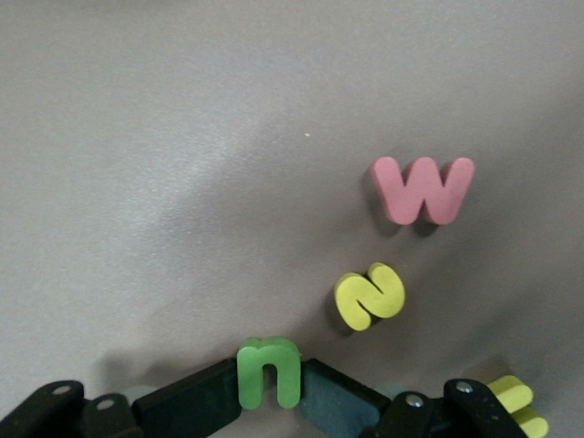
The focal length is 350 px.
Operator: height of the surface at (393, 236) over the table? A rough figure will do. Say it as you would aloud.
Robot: zero centimetres
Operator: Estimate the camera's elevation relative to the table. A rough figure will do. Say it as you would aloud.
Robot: thirteen centimetres
